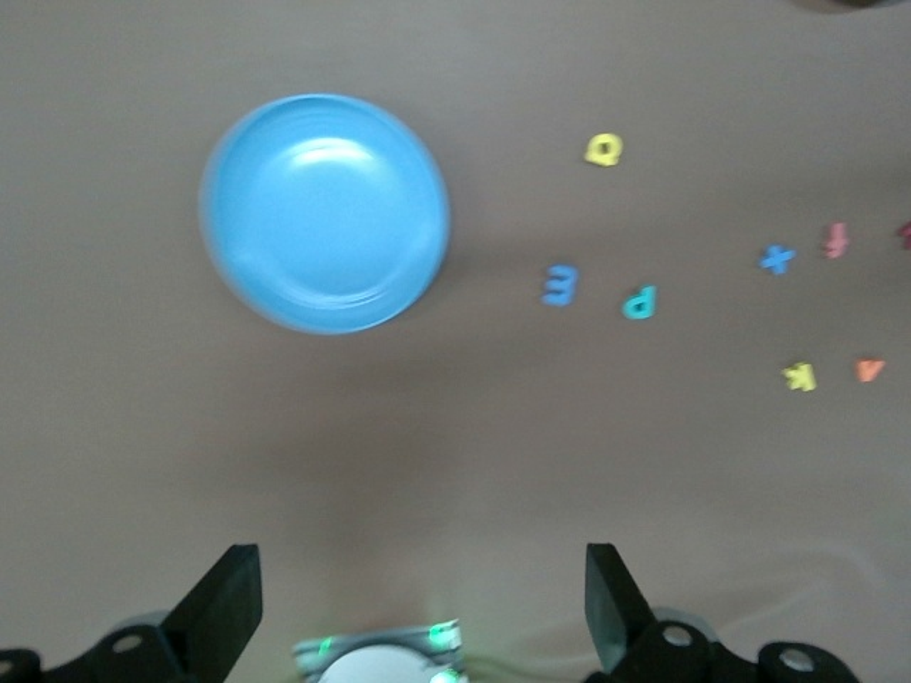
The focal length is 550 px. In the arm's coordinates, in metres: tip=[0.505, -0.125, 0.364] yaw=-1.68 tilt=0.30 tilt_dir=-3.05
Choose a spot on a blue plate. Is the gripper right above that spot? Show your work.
Blue plate: pixel (323, 207)
Where the gripper would land: (422, 270)
Error right in the image ≈ -0.084 m
Error up in the image ≈ 0.055 m
Image right, in the arm's axes = (cos(yaw), sin(yaw)) = (cos(-1.68), sin(-1.68)) = (-0.109, -0.994)
Image up, in the arm's axes = (-sin(yaw), cos(yaw)) = (0.994, -0.109)
Move = error right × image right + error up × image up = -0.084 × (-0.109, -0.994) + 0.055 × (0.994, -0.109) = (0.064, 0.078) m
Goal = tip + move = (0.505, -0.125) + (0.064, 0.078) = (0.569, -0.047) m
Length of the move = √(0.064² + 0.078²) = 0.101 m
Lined up (within 0.02 m)? 0.101 ≥ 0.02, so no
